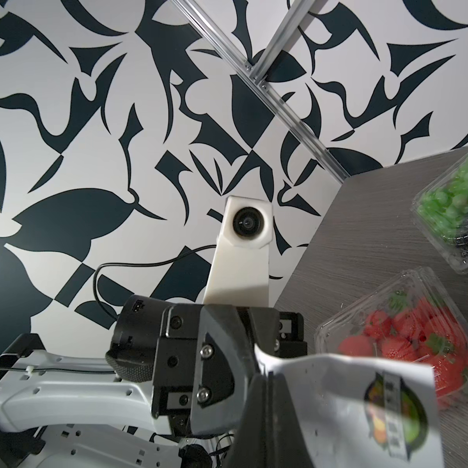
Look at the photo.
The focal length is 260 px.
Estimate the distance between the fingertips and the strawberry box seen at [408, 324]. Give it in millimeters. 311mm
